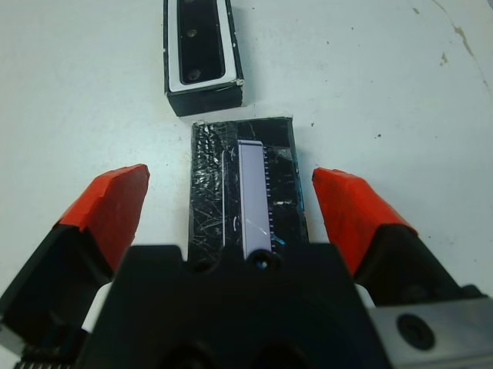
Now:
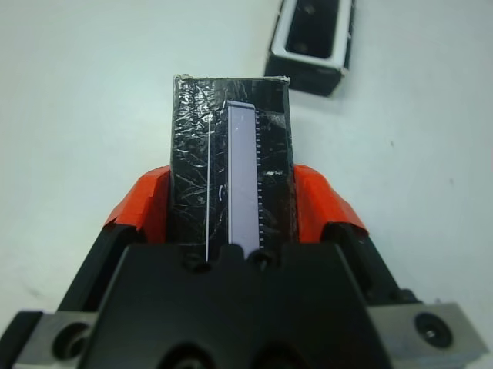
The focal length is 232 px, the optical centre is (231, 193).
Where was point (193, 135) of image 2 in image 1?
moved
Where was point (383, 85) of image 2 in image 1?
[287, 73]
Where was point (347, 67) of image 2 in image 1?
[241, 77]
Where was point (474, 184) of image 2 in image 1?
[403, 130]
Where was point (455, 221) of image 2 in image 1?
[396, 174]
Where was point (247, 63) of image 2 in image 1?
[159, 103]
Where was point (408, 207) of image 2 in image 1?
hidden
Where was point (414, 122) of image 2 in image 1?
[327, 96]
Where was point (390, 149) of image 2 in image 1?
[313, 131]
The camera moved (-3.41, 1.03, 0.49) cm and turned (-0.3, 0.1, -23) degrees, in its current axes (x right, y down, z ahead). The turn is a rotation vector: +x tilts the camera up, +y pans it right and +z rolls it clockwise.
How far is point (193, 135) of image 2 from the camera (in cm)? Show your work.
Same point in image 1: it moved, so can't triangulate
Depth ≈ 11.2 cm
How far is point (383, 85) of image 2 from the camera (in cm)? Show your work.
Same point in image 1: (287, 73)
Lens distortion: small
Without the rotation = (287, 73) rotated by (0.3, -0.1, 23) degrees = (329, 103)
Parallax in x = 329 - 383 = -54 px
Pixels from centre = 329 - 231 = 98 px
Depth = (focal length × move right - pixels from centre × move ahead) / parallax = (232 × (-3.41) - 98 × 0.49) / (-54) = (-791.12 - 48.02) / (-54) = -839.14 / (-54) = 15.5 cm
